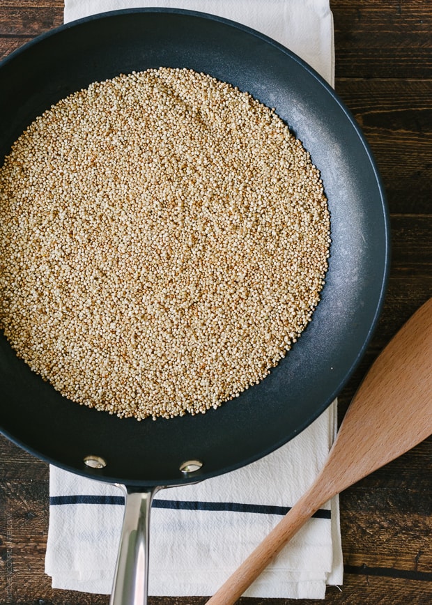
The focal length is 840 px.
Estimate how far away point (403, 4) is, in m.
0.533
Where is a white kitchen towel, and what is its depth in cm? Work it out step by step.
Position in the image: (204, 528)
Opposite edges: (47, 545), (338, 514)
Apparent size = sqrt((338 - 47)**2 + (545 - 514)**2) = 293 px
True size ~ 17.8 cm
Depth = focal length * true size / apparent size = 840 * 17.8 / 293 = 51.0 cm
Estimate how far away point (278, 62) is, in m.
0.501
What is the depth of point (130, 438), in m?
0.507
